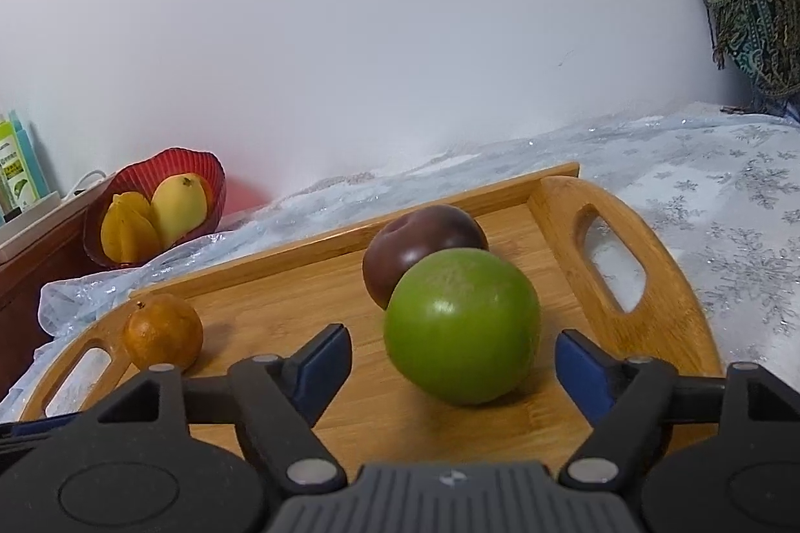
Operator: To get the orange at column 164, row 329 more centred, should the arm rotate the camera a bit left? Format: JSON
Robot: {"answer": "yes"}
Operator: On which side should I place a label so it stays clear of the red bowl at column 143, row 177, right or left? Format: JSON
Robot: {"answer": "right"}
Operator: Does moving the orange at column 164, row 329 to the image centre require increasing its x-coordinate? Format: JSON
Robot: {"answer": "yes"}
